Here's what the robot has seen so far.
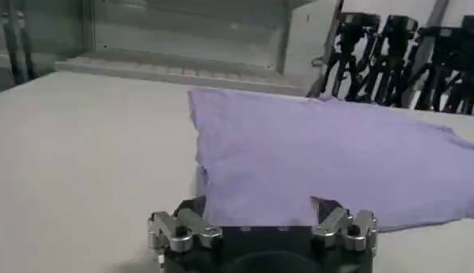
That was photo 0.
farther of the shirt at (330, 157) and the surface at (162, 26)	surface at (162, 26)
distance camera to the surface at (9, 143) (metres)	0.285
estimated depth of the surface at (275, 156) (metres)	0.341
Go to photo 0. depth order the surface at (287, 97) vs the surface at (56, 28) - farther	surface at (56, 28)
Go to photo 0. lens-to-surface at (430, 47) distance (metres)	1.377
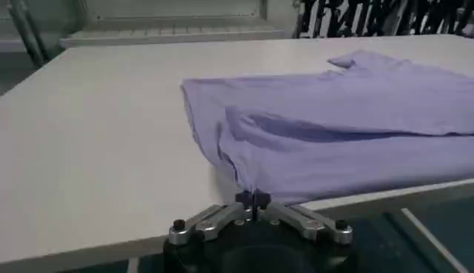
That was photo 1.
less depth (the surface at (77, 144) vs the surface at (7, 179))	surface at (7, 179)
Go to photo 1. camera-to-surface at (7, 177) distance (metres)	0.248
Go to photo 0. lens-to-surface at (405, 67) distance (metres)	1.456
